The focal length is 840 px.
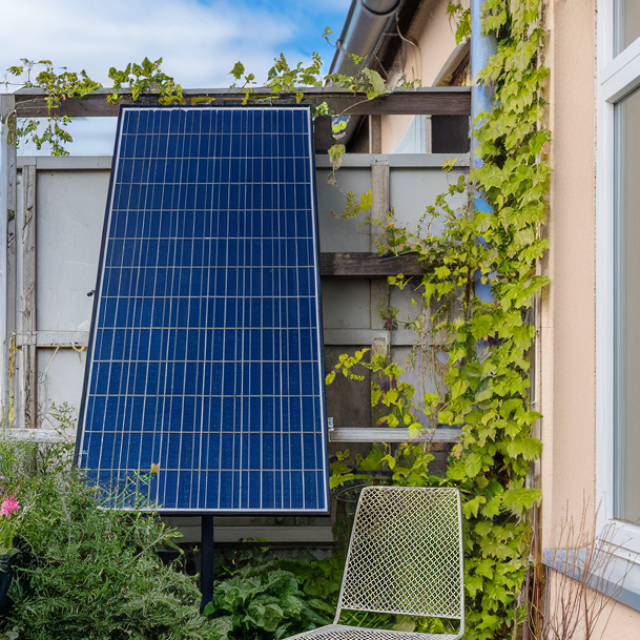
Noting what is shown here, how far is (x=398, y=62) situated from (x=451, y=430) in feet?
13.8

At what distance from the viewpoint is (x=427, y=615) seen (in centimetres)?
318

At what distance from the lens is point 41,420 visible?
3626 millimetres

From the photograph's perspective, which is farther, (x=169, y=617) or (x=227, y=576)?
(x=227, y=576)

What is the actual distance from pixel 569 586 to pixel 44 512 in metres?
1.73

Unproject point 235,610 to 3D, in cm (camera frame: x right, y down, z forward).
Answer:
(-32, 110, 310)

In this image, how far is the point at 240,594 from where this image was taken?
10.2 ft

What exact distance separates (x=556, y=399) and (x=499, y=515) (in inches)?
26.4

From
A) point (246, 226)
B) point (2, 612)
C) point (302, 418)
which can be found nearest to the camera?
point (2, 612)

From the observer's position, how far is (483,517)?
333cm

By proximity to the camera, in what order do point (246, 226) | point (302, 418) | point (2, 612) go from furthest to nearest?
point (246, 226) → point (302, 418) → point (2, 612)

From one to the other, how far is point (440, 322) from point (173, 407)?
1.29 metres

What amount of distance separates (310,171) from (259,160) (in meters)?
0.26

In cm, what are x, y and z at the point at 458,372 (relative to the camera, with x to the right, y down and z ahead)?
(55, 22, 347)

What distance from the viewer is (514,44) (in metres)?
3.32

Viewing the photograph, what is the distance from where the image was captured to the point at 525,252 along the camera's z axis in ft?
10.2

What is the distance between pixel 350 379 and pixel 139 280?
3.44 feet

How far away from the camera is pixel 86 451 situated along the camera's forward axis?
2.98 meters

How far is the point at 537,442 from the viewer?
3.09m

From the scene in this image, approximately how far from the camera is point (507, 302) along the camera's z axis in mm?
3219

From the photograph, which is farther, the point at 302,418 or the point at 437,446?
the point at 437,446

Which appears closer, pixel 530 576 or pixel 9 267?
pixel 530 576

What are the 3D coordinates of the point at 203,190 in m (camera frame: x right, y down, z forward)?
(-0.52, -0.57, 3.77)
